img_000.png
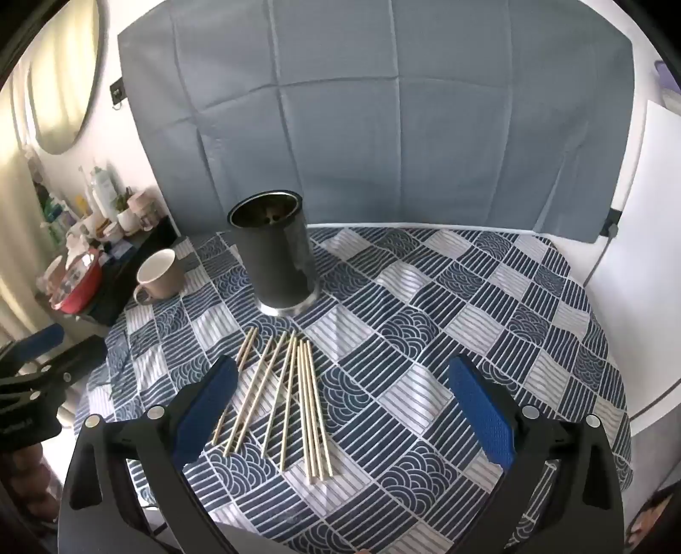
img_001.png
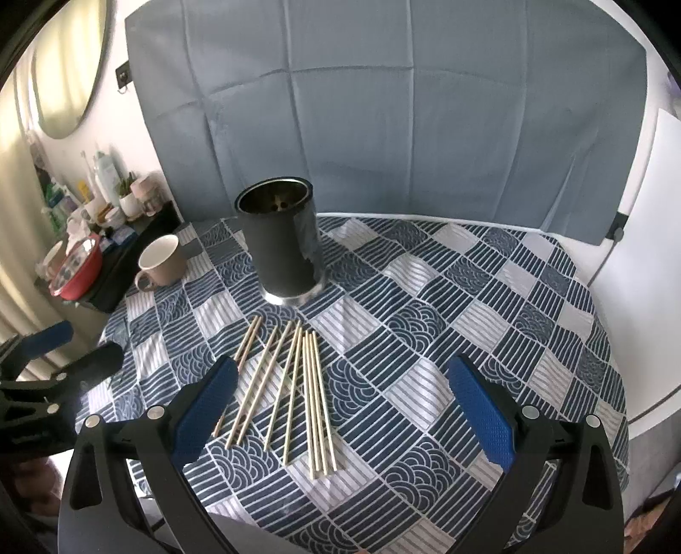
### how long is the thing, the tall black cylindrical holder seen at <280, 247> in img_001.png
about 20 cm

